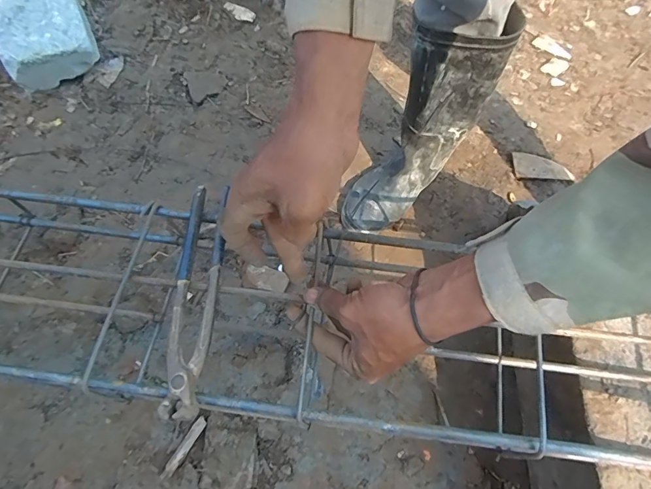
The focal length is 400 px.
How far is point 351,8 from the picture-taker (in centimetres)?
26.0

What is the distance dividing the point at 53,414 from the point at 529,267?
0.68 metres

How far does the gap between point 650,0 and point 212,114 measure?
1.27 meters

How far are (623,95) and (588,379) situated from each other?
0.83m

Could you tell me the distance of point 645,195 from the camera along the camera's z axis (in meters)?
0.22

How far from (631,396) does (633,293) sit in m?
0.30

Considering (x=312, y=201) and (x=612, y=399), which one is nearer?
(x=312, y=201)

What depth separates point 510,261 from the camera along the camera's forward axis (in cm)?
25.9

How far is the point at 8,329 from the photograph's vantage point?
0.66 m

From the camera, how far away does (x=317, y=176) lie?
0.27 metres

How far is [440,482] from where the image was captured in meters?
0.56

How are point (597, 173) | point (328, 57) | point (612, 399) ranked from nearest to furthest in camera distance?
point (597, 173) → point (328, 57) → point (612, 399)

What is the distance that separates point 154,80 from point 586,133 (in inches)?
38.59

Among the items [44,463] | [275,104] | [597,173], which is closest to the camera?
[597,173]

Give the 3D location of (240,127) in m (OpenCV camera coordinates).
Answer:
(-0.184, -0.253, 0.871)

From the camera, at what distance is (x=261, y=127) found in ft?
2.87

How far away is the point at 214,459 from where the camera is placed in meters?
0.56

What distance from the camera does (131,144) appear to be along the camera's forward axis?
841 mm

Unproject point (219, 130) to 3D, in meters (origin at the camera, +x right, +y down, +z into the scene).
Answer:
(-0.228, -0.244, 0.866)

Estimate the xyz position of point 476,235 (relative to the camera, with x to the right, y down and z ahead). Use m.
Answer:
(0.281, -0.016, 0.755)

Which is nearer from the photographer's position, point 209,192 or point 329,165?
point 329,165

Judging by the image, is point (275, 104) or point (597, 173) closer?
point (597, 173)

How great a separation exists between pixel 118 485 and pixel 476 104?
0.76m
